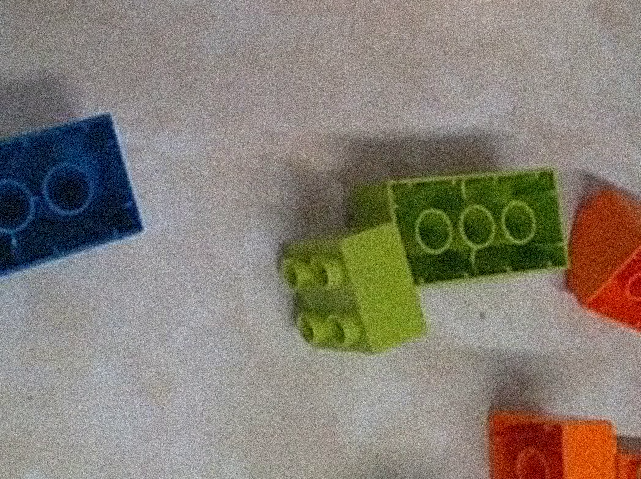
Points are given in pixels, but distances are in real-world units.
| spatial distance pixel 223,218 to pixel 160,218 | 20 millimetres |
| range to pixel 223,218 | 280 millimetres |
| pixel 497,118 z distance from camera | 336 millimetres |
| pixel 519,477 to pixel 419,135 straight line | 108 millimetres |
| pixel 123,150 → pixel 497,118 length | 135 millimetres |
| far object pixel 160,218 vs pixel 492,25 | pixel 492,25 |
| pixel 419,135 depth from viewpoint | 318 millimetres |
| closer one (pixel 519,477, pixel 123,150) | pixel 123,150 |
